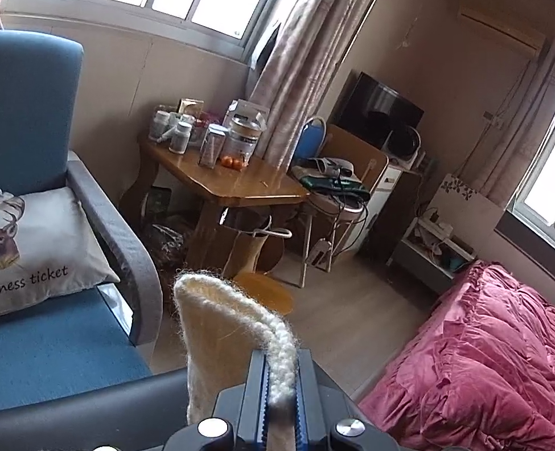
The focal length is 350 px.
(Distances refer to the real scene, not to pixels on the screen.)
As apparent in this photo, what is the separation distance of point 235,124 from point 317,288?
3.291ft

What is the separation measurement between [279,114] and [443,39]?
6.276 feet

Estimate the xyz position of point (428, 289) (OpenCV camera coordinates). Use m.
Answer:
(1.122, 0.454, 2.398)

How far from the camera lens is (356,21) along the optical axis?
1430mm

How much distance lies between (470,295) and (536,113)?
1694 mm

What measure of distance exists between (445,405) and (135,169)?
4.497ft

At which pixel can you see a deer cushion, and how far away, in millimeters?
[2, 255], 590 millimeters

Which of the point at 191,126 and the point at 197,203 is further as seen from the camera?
the point at 197,203

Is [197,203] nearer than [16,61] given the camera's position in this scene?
No

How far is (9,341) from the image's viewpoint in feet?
1.769

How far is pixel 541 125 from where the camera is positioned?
6.608ft

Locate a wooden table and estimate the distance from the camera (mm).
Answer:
(230,185), 1146 mm

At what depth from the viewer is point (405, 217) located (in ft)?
8.210

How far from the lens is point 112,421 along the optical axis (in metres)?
0.362

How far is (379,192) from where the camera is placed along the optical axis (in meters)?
2.094

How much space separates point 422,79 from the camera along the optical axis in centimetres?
252.6

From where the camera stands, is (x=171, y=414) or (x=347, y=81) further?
(x=347, y=81)

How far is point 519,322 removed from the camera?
1243mm

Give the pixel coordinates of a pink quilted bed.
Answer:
[515,380]

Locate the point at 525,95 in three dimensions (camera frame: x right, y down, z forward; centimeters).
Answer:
(187.2, -105.7, 207.1)
